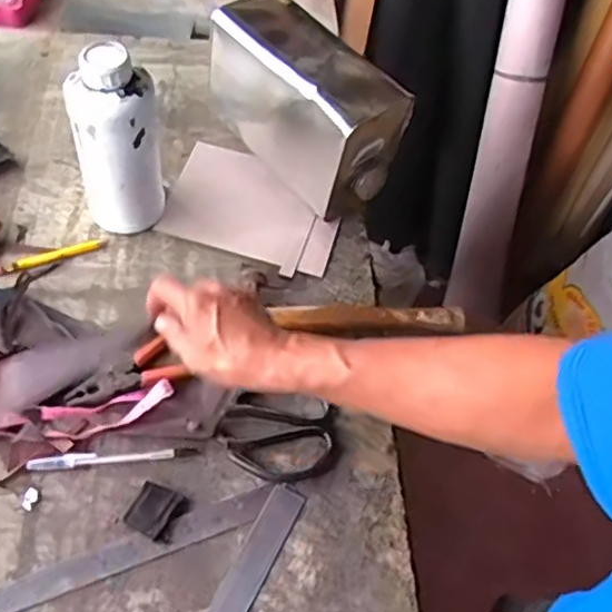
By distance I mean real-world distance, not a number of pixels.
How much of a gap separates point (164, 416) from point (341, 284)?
0.816ft

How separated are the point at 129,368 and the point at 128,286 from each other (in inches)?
4.60

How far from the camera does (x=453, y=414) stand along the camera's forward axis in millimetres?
476

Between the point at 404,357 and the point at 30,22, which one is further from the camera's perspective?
the point at 30,22

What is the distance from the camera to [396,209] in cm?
205.6

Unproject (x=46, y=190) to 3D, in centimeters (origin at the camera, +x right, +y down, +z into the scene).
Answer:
(-32.0, -14.2, 82.0)

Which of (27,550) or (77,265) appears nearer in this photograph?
(27,550)

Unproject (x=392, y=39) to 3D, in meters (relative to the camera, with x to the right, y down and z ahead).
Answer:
(0.212, -0.654, 1.653)

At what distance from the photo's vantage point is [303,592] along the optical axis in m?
0.595

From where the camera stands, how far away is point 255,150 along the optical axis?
2.844 ft

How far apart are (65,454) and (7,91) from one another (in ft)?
1.814

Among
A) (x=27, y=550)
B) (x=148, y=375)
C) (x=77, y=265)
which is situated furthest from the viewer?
(x=77, y=265)

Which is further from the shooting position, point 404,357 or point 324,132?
point 324,132

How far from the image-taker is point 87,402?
65.8 cm

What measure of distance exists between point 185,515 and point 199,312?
8.13 inches

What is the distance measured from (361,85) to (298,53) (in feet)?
0.257

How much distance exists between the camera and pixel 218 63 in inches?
34.24

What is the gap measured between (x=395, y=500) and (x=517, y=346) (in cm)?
24.9

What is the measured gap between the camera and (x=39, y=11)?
3.323 ft

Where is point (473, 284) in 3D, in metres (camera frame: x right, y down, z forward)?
(0.408, -0.054, 1.689)

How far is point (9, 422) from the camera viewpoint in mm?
637

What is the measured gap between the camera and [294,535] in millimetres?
627

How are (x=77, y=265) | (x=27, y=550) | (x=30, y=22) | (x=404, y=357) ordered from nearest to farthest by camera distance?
(x=404, y=357) < (x=27, y=550) < (x=77, y=265) < (x=30, y=22)
